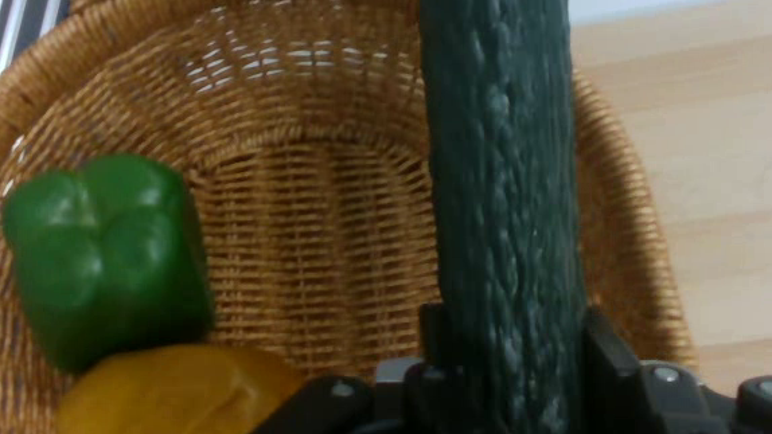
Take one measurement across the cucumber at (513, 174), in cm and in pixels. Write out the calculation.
Actual size ≈ 2.8 cm
Opposite edges: (433, 181), (574, 170)
Apparent size = √((574 − 433)² + (181 − 170)²) = 141 px
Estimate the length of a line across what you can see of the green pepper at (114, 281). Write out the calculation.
Actual size ≈ 6.6 cm
Opposite edges: (83, 165), (133, 350)
Apparent size = √((133 − 83)² + (350 − 165)²) = 192 px
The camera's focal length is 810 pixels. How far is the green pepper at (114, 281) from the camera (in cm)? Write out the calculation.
Distance = focal length × actual size / apparent size = 810 × 6.6 / 192 = 27.8 cm
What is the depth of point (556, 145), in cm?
15.2
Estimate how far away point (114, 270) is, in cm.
26.5
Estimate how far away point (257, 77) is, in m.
0.341
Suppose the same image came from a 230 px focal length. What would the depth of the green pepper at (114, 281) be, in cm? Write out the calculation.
Distance = focal length × actual size / apparent size = 230 × 6.6 / 192 = 7.9 cm
